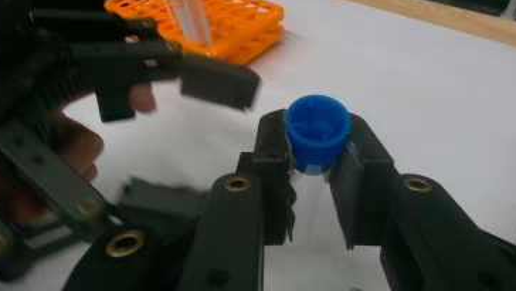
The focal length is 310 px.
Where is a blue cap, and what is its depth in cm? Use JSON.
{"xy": [318, 117], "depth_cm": 9.5}
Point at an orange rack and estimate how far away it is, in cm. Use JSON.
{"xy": [244, 17], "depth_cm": 35.8}
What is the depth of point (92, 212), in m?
0.10
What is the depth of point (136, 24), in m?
0.16
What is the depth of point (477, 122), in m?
0.27
